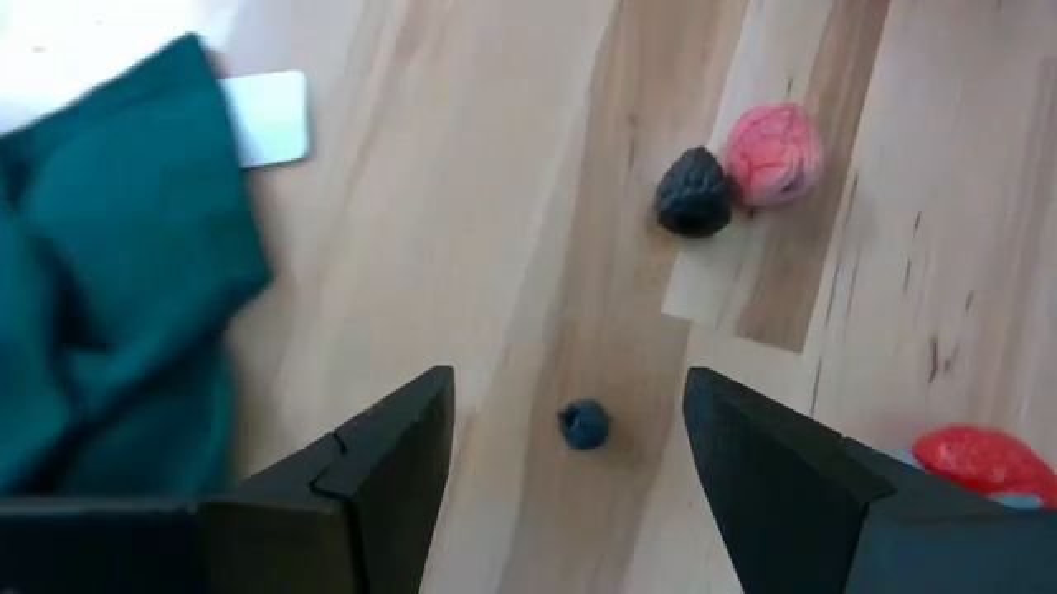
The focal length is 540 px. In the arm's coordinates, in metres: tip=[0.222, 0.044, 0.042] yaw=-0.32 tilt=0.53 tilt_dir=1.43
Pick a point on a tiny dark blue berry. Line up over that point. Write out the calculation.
Tiny dark blue berry: pixel (582, 424)
Spot straight below the gripper: (585, 394)
Error right in the picture ≈ 0.000 m
Error up in the picture ≈ -0.009 m
Picture right, in the arm's axes = (cos(yaw), sin(yaw)) = (cos(-0.32), sin(-0.32)) = (0.949, -0.315)
Picture up, in the arm's axes = (-sin(yaw), cos(yaw)) = (0.315, 0.949)
Move = error right × picture right + error up × picture up = 0.000 × (0.949, -0.315) + (-0.009) × (0.315, 0.949) = (-0.003, -0.009) m
Goal = tip + move = (0.222, 0.044) + (-0.003, -0.009) = (0.219, 0.035) m
Length of the move = √((-0.003)² + (-0.009)²) = 0.009 m
Lined up before moving (within 0.02 m)? 0.009 < 0.02, so yes
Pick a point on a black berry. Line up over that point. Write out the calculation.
Black berry: pixel (692, 192)
Spot straight below the gripper: (585, 394)
Error right in the picture ≈ 0.032 m
Error up in the picture ≈ 0.058 m
Picture right, in the arm's axes = (cos(yaw), sin(yaw)) = (cos(-0.32), sin(-0.32)) = (0.949, -0.315)
Picture up, in the arm's axes = (-sin(yaw), cos(yaw)) = (0.315, 0.949)
Move = error right × picture right + error up × picture up = 0.032 × (0.949, -0.315) + 0.058 × (0.315, 0.949) = (0.049, 0.045) m
Goal = tip + move = (0.222, 0.044) + (0.049, 0.045) = (0.271, 0.089) m
Length of the move = √(0.049² + 0.045²) = 0.067 m
Lined up before moving (within 0.02 m)? 0.067 ≥ 0.02, so no
